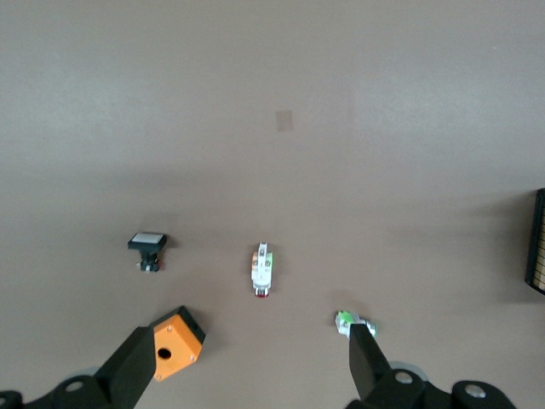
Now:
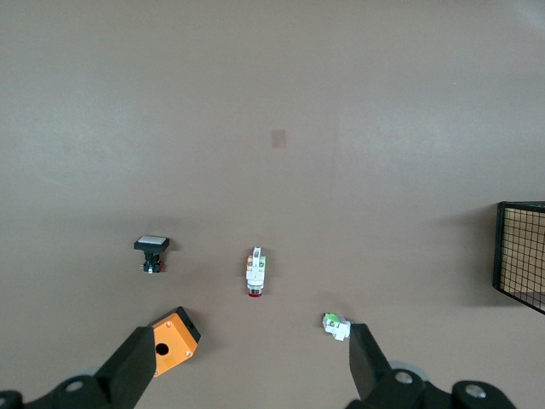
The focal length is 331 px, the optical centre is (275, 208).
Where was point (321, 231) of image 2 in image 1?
[334, 224]
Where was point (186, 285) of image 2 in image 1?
[188, 283]
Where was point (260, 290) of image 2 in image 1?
[266, 290]
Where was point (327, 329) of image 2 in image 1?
[340, 329]
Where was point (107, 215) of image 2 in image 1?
[97, 210]
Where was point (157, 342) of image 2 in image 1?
[158, 345]
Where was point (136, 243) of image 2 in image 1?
[130, 242]
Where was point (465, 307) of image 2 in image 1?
[493, 303]
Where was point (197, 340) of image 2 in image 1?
[202, 340]
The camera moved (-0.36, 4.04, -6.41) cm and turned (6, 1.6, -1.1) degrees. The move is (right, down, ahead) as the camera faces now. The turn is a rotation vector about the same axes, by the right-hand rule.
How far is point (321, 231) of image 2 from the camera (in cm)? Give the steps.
Same point in image 1: (334, 224)
Lens distortion: small
Corrected for the turn = (334, 224) rotated by (-6, -1.6, 1.1) degrees = (324, 260)
Disparity in y = 260 - 231 = 29 px
Pixels from centre = 260 - 208 = 52 px
Depth = (focal length × move down - pixels from centre × move ahead) / disparity = (331 × 4.04 - 52 × (-6.41)) / 29 = (1337.24 - (-333.32)) / 29 = 1670.56 / 29 = 57.6 cm
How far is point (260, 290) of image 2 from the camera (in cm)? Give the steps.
Same point in image 1: (266, 290)
Lens distortion: small
Corrected for the turn = (266, 290) rotated by (-6, -1.6, 1.1) degrees = (254, 328)
Disparity in y = 328 - 290 = 38 px
Pixels from centre = 328 - 208 = 120 px
Depth = (focal length × move down - pixels from centre × move ahead) / disparity = (331 × 4.04 - 120 × (-6.41)) / 38 = (1337.24 - (-769.2)) / 38 = 2106.44 / 38 = 55.4 cm
